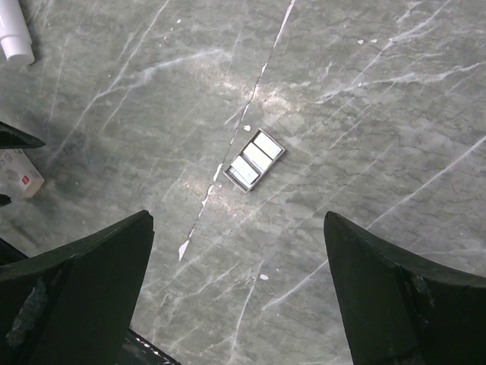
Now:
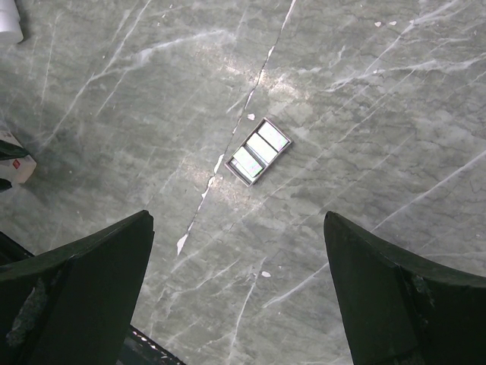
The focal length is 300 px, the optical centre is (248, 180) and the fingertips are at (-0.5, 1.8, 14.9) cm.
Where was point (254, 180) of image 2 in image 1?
[250, 187]
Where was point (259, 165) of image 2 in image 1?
[255, 173]
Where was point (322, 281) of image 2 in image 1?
[317, 282]
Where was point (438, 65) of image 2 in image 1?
[416, 78]
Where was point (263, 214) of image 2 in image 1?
[260, 219]
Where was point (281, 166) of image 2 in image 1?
[276, 174]
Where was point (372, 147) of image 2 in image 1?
[360, 153]
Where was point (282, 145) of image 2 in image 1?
[277, 153]
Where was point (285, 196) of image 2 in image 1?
[281, 201]
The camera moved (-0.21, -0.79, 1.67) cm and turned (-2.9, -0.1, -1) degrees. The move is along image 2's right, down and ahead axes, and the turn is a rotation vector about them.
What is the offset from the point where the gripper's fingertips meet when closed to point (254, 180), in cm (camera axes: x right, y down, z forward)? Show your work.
Match in image 1: (250, 187)
Lens distortion: small
With the camera's turn undone = (250, 187) rotated by (2.9, 0.1, 1) degrees = (251, 172)
Shift in y = 172 - 180 = -8 px, too small to triangulate
Estimated depth ≈ 25.9 cm
Right of the camera = (x - centre x) * depth / focal length = (254 - 248) * 25.9 / 300 = 0.5 cm
Down from the camera = (y - centre y) * depth / focal length = (180 - 180) * 25.9 / 300 = 0.0 cm
From the fingertips = (right, down, depth) - fingertips = (0.5, 0.0, 25.9) - (-0.5, 1.8, 14.9) = (1.0, -1.8, 11.0) cm
Is that point where the fingertips would close? no
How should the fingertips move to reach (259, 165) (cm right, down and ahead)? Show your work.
Match in image 1: (255, 173)
Lens distortion: small
With the camera's turn undone = (255, 173) rotated by (2.9, 0.1, 1) degrees = (256, 158)
Shift in y = 158 - 165 = -7 px, too small to triangulate
Estimated depth ≈ 25.3 cm
Right of the camera = (x - centre x) * depth / focal length = (259 - 248) * 25.3 / 300 = 0.9 cm
Down from the camera = (y - centre y) * depth / focal length = (165 - 180) * 25.3 / 300 = -1.3 cm
From the fingertips = (right, down, depth) - fingertips = (0.9, -1.3, 25.3) - (-0.5, 1.8, 14.9) = (1.4, -3.1, 10.4) cm
Is that point where the fingertips would close? no
